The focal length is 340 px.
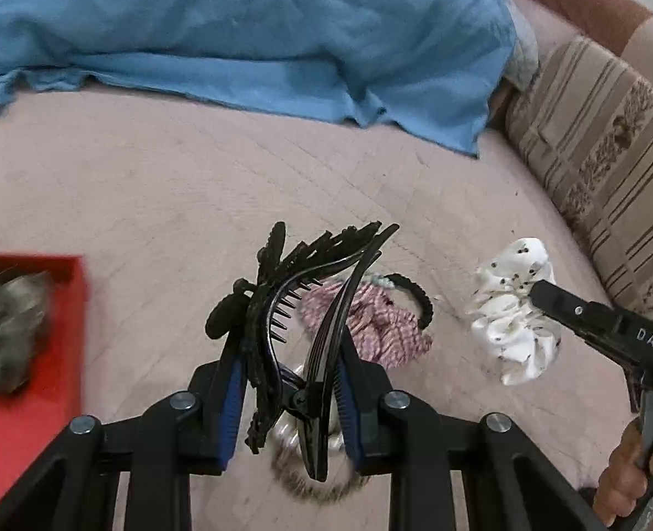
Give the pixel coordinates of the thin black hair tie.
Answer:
[420,299]

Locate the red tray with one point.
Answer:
[18,430]

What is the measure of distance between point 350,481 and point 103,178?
0.318 m

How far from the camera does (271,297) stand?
0.115 m

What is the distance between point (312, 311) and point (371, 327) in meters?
0.047

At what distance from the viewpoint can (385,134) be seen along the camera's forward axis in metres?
0.461

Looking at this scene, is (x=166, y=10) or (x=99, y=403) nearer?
(x=99, y=403)

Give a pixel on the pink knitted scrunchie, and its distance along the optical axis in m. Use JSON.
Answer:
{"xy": [376, 323], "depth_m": 0.241}

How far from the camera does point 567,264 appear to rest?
455 millimetres

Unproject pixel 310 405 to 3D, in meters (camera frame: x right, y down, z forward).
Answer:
(-0.004, 0.045, 0.102)

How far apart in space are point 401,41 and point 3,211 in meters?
0.545

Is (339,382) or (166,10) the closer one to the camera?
(339,382)

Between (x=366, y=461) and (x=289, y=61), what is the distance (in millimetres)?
477

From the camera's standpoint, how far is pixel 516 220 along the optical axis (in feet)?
1.506

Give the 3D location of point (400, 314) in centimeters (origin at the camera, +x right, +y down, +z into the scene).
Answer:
(5.6, 3.7, 25.0)

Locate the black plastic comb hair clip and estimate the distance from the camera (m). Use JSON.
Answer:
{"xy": [259, 323], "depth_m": 0.106}

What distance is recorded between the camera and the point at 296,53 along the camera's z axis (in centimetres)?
39.7

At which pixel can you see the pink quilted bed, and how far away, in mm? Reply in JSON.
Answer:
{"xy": [128, 209], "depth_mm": 246}

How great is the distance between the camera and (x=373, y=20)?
0.380m

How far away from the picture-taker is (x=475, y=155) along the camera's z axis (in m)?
0.531

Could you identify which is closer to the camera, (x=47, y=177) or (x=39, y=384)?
(x=39, y=384)

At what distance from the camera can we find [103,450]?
0.058 m
